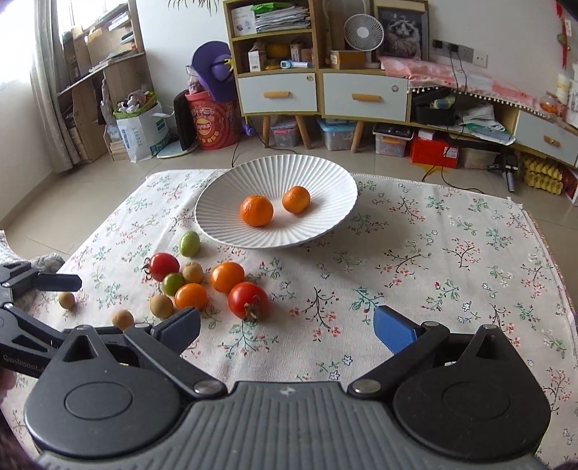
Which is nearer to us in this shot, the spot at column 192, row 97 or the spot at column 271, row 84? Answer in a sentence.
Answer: The closer one is the spot at column 271, row 84.
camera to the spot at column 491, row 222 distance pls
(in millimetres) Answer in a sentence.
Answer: It's 316 millimeters away.
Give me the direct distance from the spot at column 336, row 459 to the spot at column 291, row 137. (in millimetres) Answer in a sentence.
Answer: They're about 1336 millimeters apart.
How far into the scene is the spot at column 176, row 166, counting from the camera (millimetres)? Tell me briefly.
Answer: Roughly 1309 millimeters.
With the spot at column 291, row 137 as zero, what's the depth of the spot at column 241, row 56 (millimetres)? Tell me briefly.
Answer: Something like -242 millimeters.
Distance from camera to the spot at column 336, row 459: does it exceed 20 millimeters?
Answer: yes
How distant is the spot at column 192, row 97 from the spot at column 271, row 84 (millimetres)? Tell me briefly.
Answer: approx 460 millimeters
